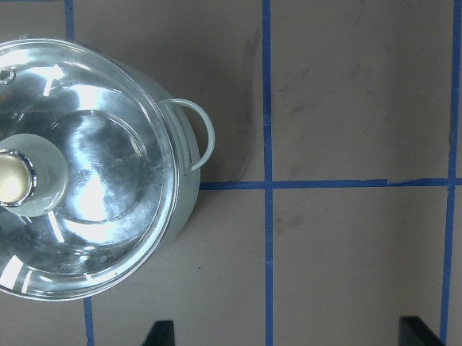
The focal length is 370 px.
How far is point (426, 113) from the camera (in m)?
0.468
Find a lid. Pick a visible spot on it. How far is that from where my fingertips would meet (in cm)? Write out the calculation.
Where the fingertips would meet: pixel (284, 326), depth ≈ 16.0 cm
Lid: pixel (102, 200), depth ≈ 39.0 cm
Ahead = object depth - fingertip depth = 39.0 - 16.0 = 23.0 cm
Right of the fingertips ≈ -17.7 cm
Down from the fingertips ≈ -4.8 cm
Total distance = √(ahead² + right² + down²) = √(23.0² + (-17.7)² + (-4.8)²) = 29.4 cm
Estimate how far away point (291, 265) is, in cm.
48.9
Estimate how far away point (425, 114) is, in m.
0.468
